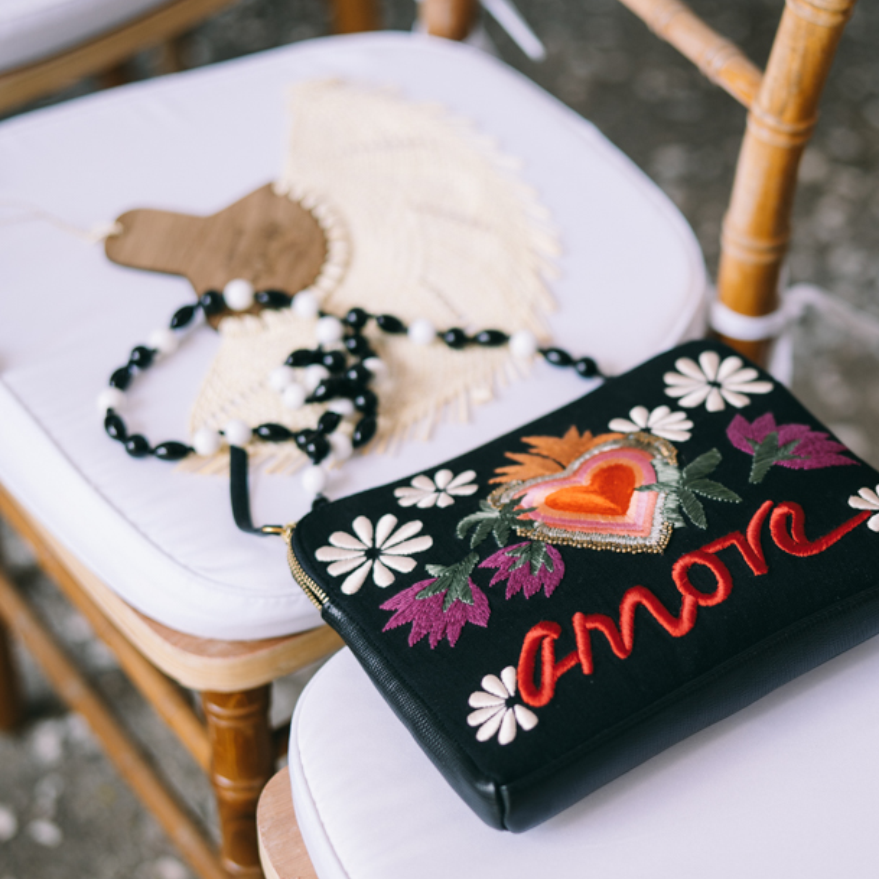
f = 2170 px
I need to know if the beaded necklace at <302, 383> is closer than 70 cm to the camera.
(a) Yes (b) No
b

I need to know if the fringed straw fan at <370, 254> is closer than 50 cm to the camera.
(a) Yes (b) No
b

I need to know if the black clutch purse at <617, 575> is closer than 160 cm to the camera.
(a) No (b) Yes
b

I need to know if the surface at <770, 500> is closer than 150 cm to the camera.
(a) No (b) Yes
b

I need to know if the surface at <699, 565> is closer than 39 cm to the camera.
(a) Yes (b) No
b

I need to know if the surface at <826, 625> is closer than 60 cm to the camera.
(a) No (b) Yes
a

